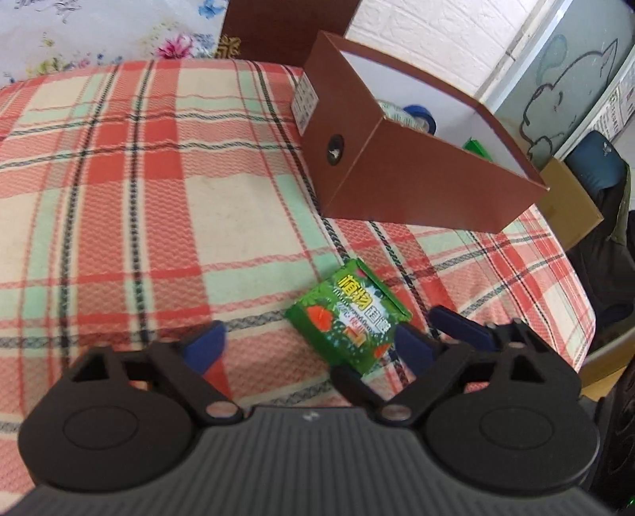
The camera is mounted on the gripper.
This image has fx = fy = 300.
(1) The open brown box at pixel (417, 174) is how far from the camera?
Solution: Approx. 21.5 centimeters
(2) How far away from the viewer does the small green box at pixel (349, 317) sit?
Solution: Approx. 17.3 centimeters
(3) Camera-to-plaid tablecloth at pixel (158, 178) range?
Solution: Approx. 20.3 centimeters
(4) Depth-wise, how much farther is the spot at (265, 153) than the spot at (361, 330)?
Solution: Approx. 9.5 centimeters
